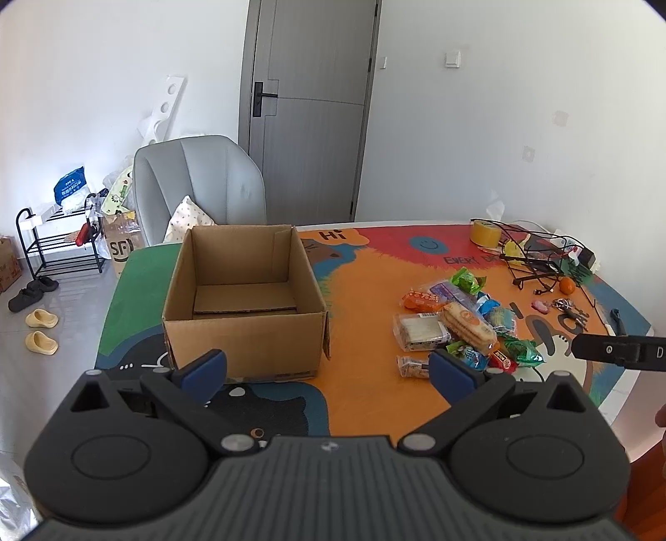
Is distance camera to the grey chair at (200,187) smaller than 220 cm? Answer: yep
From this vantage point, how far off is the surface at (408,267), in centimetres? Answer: 57.6 cm
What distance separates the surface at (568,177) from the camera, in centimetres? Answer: 74.4 cm
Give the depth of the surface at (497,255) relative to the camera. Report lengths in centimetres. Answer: 67.6 cm
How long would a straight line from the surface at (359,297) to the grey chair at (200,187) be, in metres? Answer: 0.724 m
